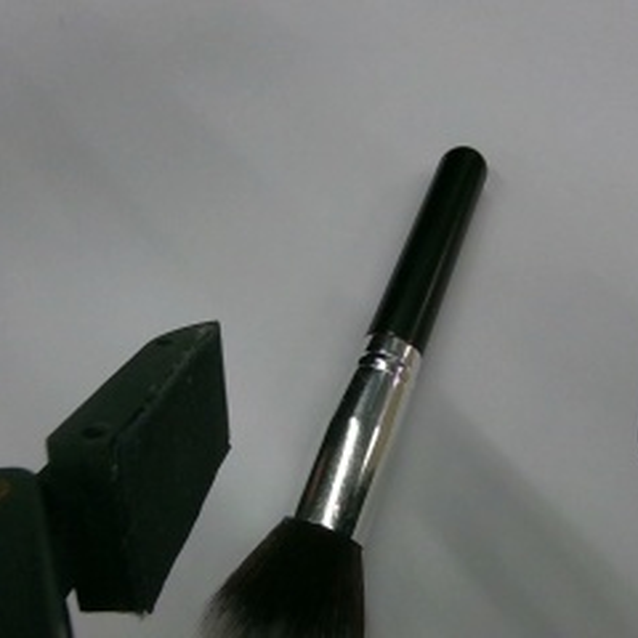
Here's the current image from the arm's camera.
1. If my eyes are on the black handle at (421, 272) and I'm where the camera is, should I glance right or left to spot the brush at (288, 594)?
Left.
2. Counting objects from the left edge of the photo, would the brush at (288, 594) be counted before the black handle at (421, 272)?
Yes.
